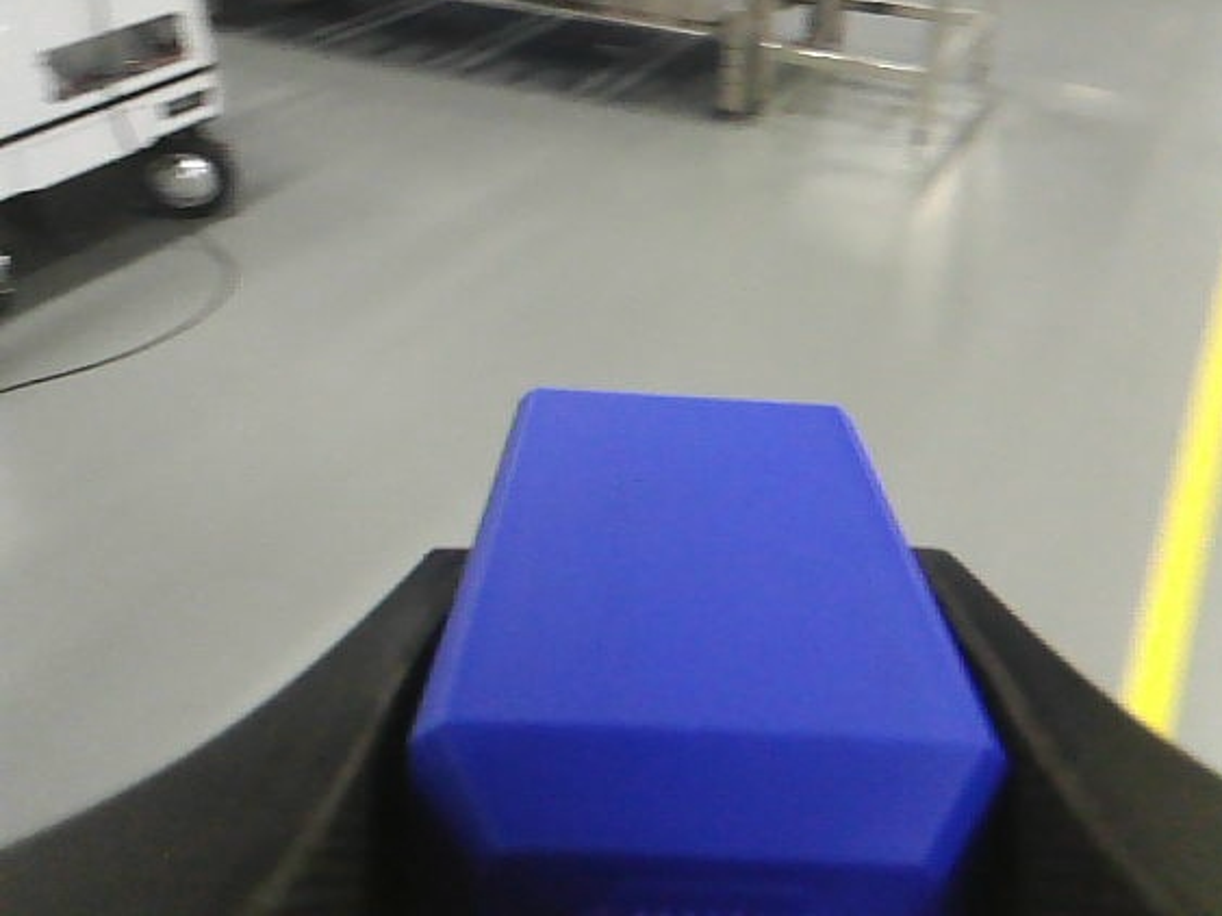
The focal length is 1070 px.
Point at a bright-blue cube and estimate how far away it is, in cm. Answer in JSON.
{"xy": [702, 704], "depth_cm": 8.4}
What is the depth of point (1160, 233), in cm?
241.5
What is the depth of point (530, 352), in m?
1.98
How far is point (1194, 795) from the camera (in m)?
0.08
